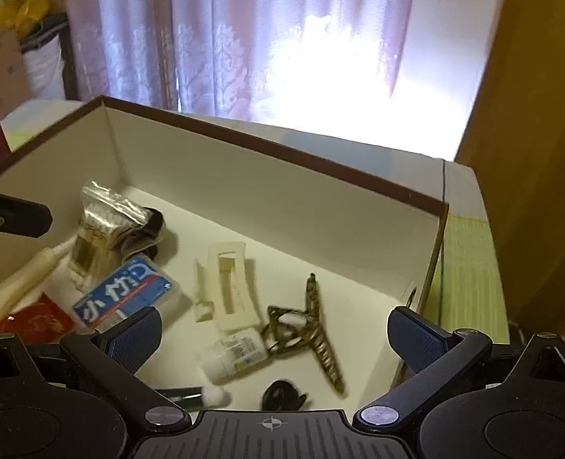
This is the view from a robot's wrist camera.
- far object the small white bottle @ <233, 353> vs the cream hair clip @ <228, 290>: the cream hair clip
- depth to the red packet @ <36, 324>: 0.24 m
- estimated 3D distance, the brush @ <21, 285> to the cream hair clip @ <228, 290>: 0.21 m
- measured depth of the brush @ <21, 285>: 0.28 m
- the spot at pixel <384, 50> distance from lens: 1.14 m
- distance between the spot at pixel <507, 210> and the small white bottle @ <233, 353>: 0.49 m
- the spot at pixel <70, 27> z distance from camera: 1.22 m
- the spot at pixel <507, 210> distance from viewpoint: 0.51 m
